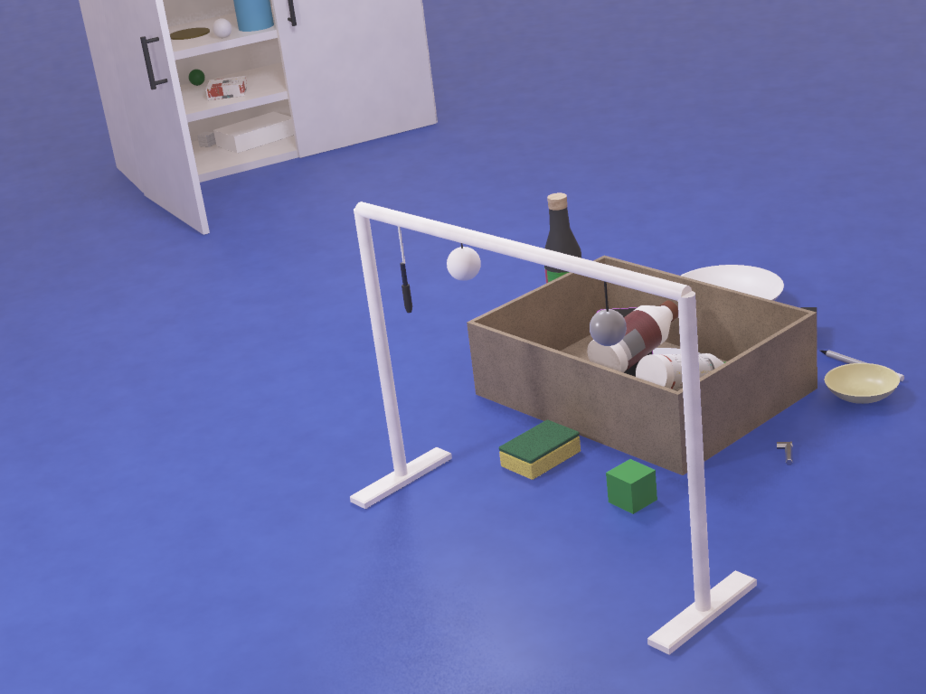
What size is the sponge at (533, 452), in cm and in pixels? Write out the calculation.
True size ≈ 10.7 cm
Endpoints: (507, 468), (573, 430)
Size in pixels = √((573 - 507)² + (468 - 430)²) = 76 px
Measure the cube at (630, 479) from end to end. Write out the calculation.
True size ≈ 7.1 cm
Endpoints: (629, 459), (633, 512)
Size in pixels = √((633 - 629)² + (512 - 459)²) = 53 px
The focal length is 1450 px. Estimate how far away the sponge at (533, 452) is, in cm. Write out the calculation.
Depth = focal length × true size / size in pixels = 1450 × 10.7 / 76 = 204.1 cm
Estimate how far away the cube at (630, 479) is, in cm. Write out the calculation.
Depth = focal length × true size / size in pixels = 1450 × 7.1 / 53 = 194.2 cm
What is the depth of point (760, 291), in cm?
237.0
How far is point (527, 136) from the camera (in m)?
3.318
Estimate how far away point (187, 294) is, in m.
2.682
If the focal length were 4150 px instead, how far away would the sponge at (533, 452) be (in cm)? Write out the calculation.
Depth = focal length × true size / size in pixels = 4150 × 10.7 / 76 = 584.3 cm
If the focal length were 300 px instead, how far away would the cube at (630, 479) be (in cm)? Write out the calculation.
Depth = focal length × true size / size in pixels = 300 × 7.1 / 53 = 40.2 cm
